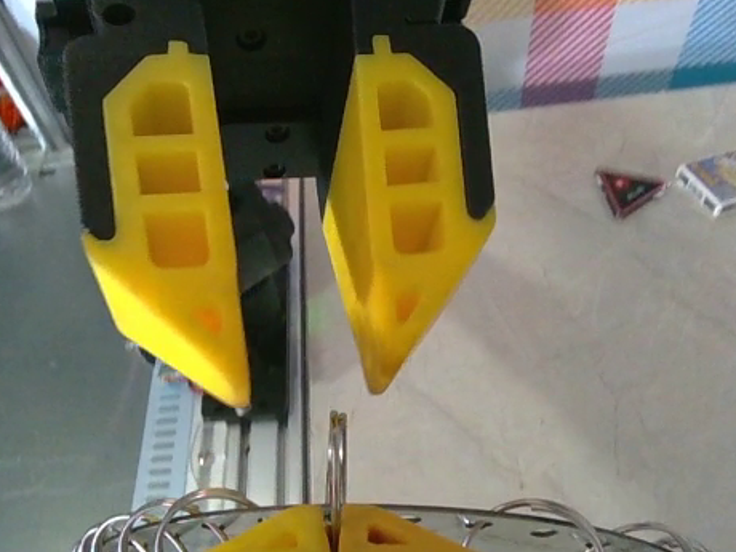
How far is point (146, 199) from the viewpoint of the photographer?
10.7 centimetres

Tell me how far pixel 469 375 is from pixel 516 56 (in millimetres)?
408

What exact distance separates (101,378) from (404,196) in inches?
18.95

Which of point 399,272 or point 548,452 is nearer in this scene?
point 399,272

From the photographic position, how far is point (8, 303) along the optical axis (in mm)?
586

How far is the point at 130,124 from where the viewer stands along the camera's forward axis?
0.361 ft

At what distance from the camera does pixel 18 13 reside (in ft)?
1.356

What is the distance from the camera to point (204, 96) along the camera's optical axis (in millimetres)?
114

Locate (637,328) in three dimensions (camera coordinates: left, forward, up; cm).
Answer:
(-21.8, 52.4, -4.4)

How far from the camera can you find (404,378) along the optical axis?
509mm

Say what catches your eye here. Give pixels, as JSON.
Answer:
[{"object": "keyring", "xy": [335, 436]}]

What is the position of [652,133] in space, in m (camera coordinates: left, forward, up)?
(-0.292, 0.675, 0.146)

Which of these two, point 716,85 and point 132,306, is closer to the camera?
point 132,306

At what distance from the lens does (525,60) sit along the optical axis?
738 mm

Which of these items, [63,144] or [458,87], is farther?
[63,144]

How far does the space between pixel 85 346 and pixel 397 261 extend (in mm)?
508

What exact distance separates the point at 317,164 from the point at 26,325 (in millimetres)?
505

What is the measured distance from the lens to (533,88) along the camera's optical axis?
2.526ft
